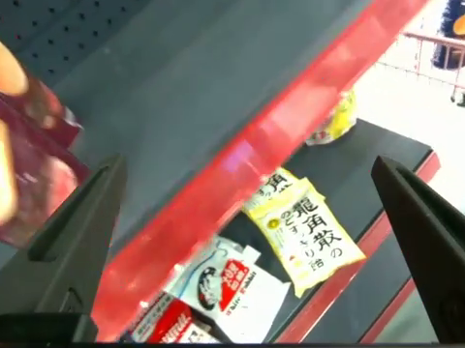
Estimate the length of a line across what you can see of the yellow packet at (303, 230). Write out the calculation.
Actual size: about 16.8 cm
Opposite edges: (284, 199), (330, 275)
Apparent size = sqrt((330 - 284)^2 + (275 - 199)^2) = 89 px
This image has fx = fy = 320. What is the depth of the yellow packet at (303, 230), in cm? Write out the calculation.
Distance = focal length * actual size / apparent size = 320 * 16.8 / 89 = 60.4 cm
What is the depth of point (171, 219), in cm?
21.7
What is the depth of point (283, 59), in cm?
24.0
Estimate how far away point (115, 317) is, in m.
0.214
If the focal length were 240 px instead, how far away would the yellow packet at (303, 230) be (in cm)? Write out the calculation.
Distance = focal length * actual size / apparent size = 240 * 16.8 / 89 = 45.3 cm
